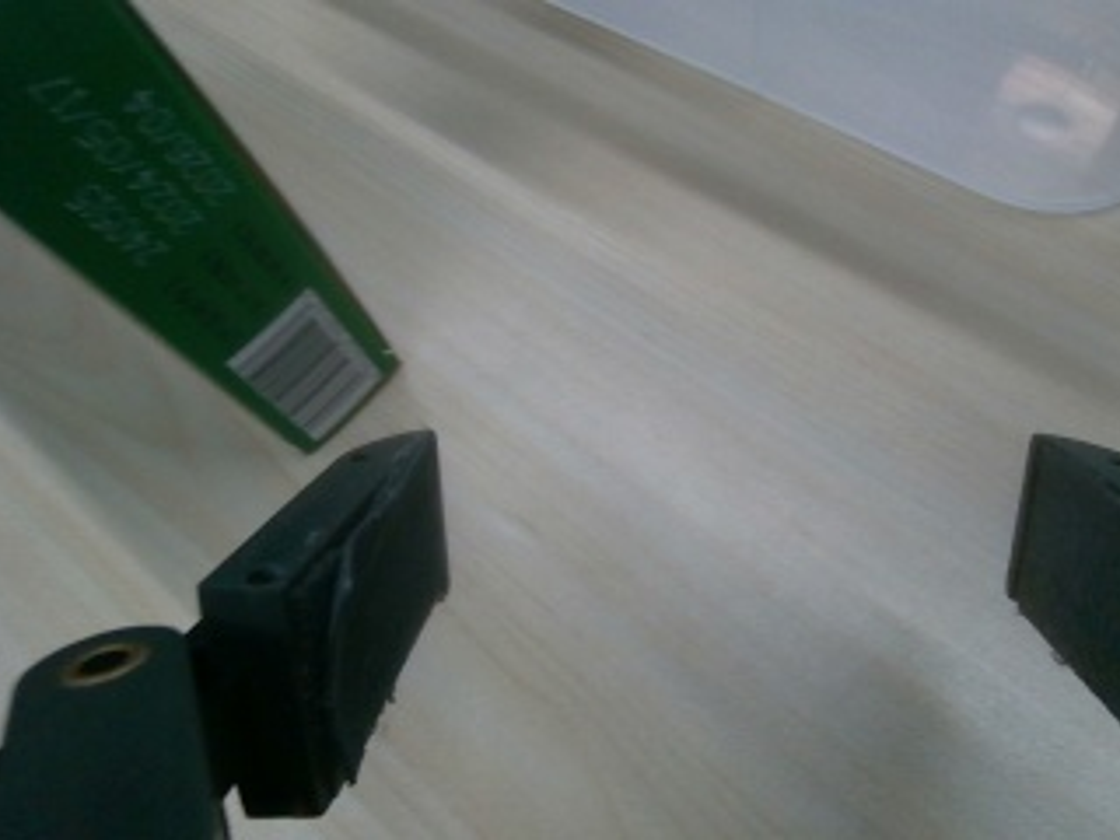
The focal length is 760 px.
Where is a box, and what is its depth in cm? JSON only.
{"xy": [68, 120], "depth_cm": 9.5}
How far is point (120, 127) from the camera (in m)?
0.099
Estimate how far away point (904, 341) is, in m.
0.159
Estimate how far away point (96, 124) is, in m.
0.097
